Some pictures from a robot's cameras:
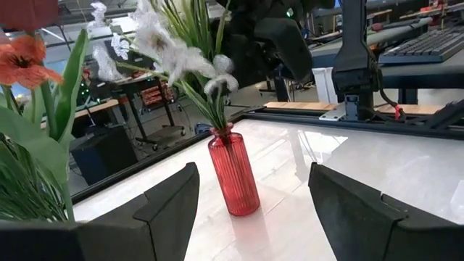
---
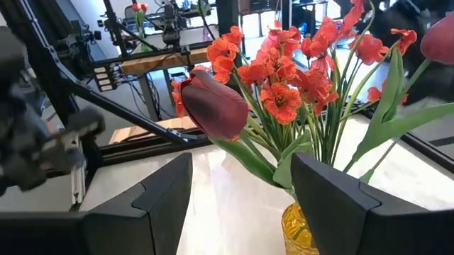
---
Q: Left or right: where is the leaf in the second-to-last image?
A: Left.
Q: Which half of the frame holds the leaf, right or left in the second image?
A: Right.
